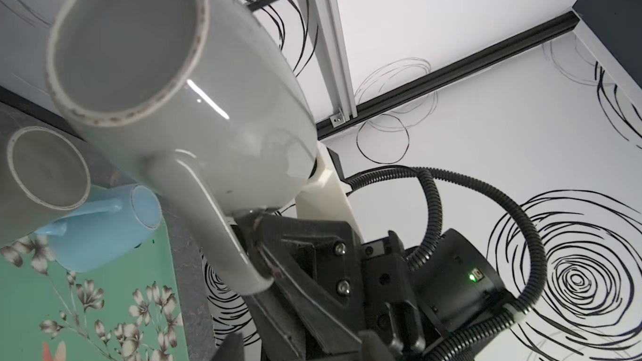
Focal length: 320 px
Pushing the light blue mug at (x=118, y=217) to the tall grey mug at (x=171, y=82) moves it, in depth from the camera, closer
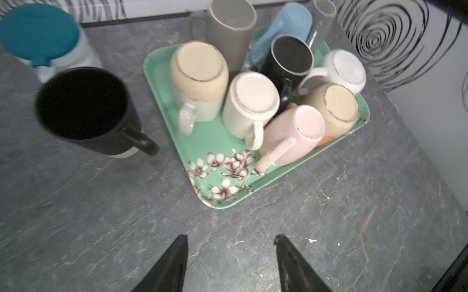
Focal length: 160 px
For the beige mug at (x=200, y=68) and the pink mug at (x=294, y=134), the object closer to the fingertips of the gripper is the pink mug.
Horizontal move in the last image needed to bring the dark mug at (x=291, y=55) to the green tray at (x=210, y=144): left.
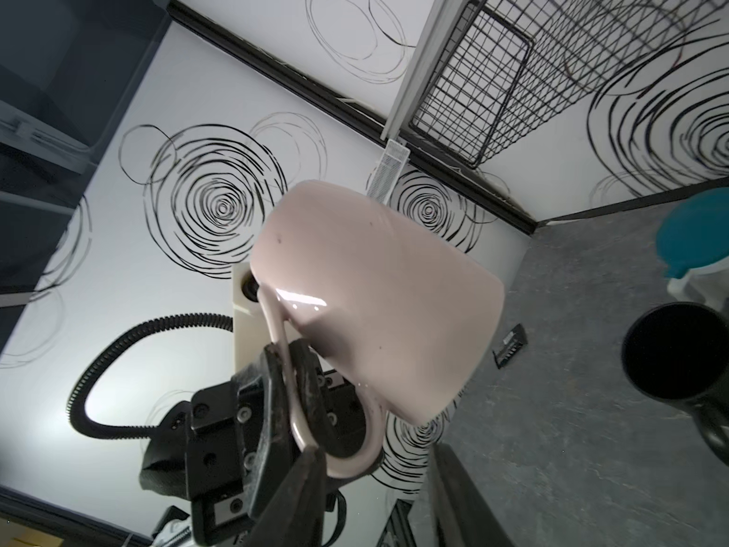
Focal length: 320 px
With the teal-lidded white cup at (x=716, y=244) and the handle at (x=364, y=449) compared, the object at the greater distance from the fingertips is the teal-lidded white cup.
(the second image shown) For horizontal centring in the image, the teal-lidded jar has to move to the right.
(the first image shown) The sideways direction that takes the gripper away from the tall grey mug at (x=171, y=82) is right.
